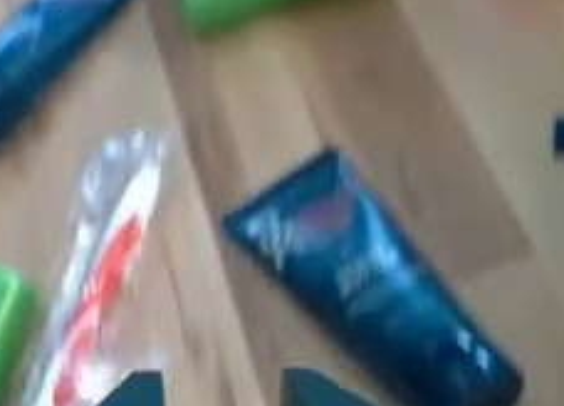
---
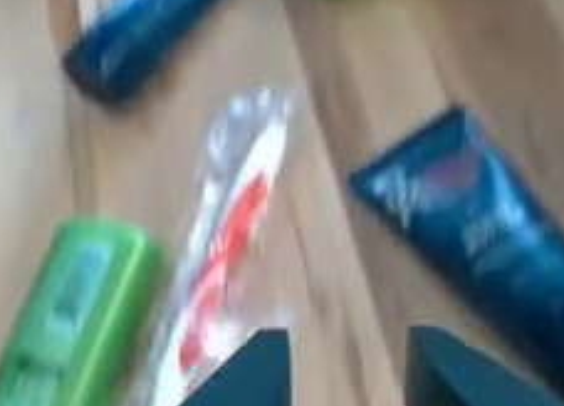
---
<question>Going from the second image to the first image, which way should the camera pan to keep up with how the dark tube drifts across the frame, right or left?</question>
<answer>Left</answer>
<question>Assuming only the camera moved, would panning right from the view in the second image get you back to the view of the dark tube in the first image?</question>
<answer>Yes</answer>
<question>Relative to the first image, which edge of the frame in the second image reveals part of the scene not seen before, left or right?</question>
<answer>Left</answer>
